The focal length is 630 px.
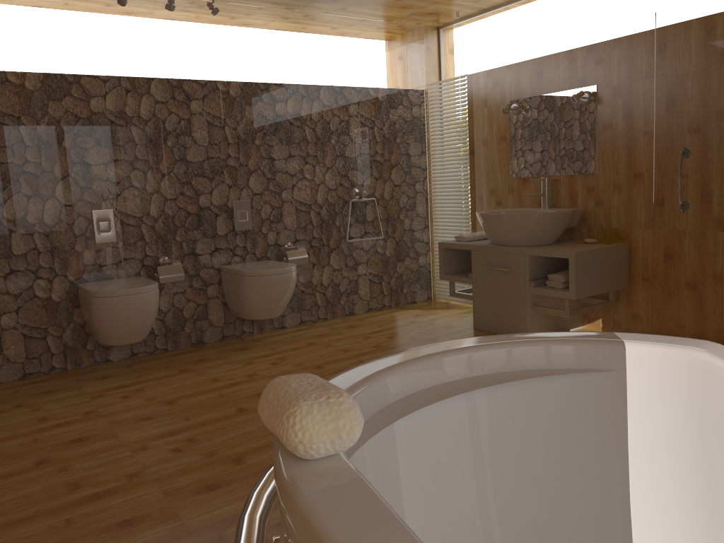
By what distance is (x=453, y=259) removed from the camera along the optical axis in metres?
4.41

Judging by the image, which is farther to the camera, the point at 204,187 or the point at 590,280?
the point at 204,187

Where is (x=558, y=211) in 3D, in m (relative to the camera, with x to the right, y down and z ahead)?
(1.16, -0.35, 3.71)

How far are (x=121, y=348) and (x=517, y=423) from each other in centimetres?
321

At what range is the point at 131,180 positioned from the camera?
3.80 meters

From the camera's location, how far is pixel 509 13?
441 centimetres

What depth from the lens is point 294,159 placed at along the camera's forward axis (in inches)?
173

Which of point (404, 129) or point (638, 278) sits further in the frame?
point (404, 129)

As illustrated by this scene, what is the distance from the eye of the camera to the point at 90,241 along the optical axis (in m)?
3.71

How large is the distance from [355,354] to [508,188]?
167cm

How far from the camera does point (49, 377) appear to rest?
359 cm

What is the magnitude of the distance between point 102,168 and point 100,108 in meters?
0.35

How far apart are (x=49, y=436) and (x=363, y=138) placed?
296 centimetres

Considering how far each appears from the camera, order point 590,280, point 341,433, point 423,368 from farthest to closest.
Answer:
point 590,280 → point 423,368 → point 341,433

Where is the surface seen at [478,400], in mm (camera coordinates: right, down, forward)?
(219, 243, 1179)

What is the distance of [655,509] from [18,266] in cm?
344

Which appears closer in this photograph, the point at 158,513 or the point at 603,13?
the point at 158,513

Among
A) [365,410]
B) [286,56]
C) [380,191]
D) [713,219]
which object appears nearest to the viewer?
[365,410]

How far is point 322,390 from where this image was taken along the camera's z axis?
0.76m

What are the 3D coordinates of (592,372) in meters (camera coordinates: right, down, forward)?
(0.44, 0.19, 1.19)

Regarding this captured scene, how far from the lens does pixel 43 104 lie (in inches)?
138

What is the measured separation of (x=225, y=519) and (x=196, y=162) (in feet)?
8.59

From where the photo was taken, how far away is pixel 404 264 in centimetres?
503
